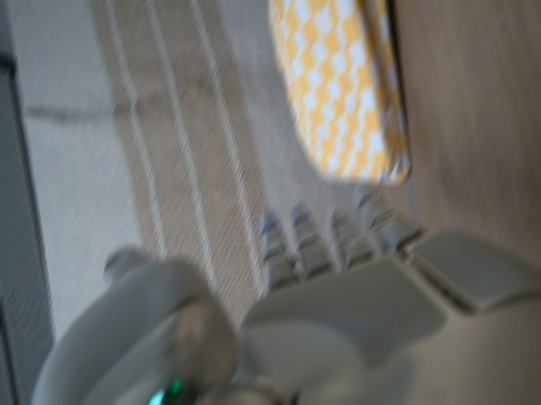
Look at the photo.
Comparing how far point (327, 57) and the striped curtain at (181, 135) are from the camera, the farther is the striped curtain at (181, 135).
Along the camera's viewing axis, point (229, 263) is 572 millimetres out.
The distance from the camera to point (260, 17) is 587 millimetres.
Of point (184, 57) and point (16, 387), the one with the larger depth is point (16, 387).
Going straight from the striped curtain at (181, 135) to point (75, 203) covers 321 millimetres.
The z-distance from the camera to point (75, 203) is 668 millimetres.
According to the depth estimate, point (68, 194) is 674 millimetres from the camera.
